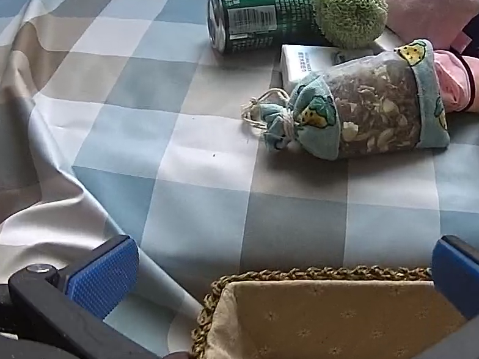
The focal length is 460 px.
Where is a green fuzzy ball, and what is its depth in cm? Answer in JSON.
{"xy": [349, 8], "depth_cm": 32.7}
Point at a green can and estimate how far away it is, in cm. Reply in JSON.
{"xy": [257, 20], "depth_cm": 36.4}
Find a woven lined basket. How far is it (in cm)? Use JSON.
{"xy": [333, 322], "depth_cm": 25.9}
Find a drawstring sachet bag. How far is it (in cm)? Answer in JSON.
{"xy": [361, 115], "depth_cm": 29.3}
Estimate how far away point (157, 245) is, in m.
0.266
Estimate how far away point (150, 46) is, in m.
0.389
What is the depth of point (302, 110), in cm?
29.0
